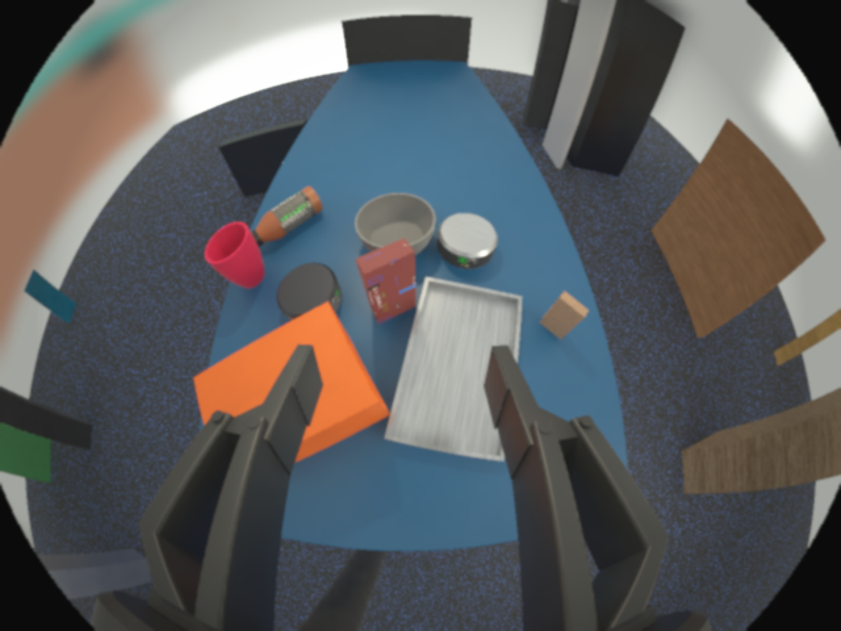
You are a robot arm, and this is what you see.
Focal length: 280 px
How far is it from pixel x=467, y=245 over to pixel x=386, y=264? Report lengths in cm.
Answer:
Approximately 15 cm
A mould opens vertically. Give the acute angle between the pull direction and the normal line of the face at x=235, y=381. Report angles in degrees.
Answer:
Approximately 0°
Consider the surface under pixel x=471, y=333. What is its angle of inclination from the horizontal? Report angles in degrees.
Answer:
Approximately 0°
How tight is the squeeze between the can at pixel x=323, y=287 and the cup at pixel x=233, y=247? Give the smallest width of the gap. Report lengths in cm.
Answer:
Approximately 5 cm
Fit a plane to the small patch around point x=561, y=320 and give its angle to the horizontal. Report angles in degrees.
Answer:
Approximately 90°
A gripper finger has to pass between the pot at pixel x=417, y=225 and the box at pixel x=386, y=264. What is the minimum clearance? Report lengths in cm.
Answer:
Approximately 4 cm
